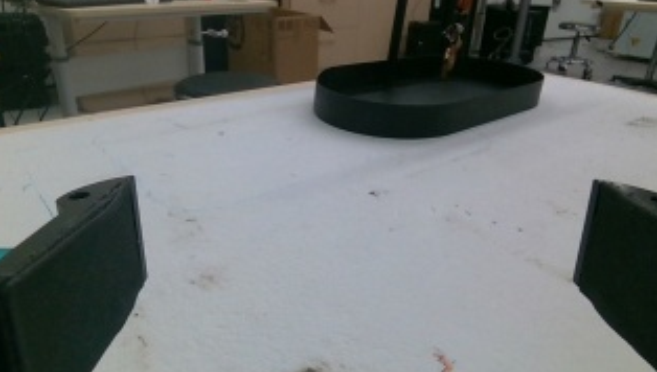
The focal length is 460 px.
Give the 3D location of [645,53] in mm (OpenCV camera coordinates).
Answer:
(2411, -1013, 3477)

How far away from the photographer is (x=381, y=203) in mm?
283

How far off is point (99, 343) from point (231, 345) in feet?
0.34

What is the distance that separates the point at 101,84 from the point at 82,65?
0.10 metres

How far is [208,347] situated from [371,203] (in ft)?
0.47

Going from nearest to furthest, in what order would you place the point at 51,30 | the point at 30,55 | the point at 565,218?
the point at 565,218
the point at 51,30
the point at 30,55

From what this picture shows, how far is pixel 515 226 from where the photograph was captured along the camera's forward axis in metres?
0.27

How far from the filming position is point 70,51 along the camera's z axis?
175.5 centimetres

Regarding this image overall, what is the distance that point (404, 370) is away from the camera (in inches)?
6.61

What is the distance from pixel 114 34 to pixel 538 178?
2.02m

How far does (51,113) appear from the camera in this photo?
220.4 centimetres

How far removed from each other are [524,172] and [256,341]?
250mm

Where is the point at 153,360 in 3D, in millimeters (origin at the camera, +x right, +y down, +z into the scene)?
(-63, 63, 164)

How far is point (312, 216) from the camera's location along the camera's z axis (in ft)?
0.87

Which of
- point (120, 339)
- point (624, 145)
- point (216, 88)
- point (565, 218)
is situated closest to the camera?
point (120, 339)

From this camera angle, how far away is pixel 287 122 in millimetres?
416

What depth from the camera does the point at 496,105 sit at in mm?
442

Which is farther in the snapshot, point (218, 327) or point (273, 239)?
point (273, 239)

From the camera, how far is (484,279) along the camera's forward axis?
0.724 feet

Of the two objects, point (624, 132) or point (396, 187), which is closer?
point (396, 187)

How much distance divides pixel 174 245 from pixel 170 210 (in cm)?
3.8

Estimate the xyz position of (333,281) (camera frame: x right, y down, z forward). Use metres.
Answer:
(0.002, 0.044, 0.212)

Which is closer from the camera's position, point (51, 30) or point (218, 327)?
point (218, 327)
